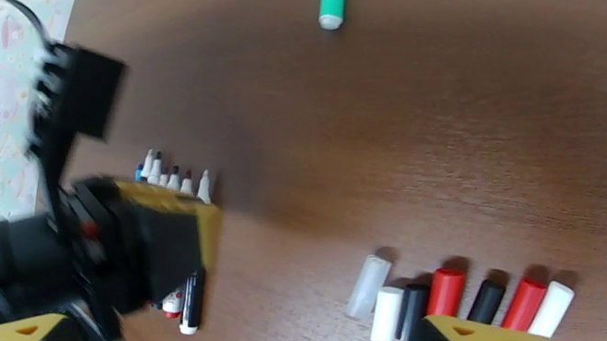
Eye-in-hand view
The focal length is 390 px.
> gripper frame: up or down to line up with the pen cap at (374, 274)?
down
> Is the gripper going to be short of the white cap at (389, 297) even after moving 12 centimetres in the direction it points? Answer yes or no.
no
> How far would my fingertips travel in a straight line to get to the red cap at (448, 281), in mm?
127
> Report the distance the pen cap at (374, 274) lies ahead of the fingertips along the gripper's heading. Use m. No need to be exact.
0.09
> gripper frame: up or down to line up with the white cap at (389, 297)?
down
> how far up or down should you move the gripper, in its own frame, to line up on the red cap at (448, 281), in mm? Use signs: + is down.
56
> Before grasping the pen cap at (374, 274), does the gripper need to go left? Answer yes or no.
no
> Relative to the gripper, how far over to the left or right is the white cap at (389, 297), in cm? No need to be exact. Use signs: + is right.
7
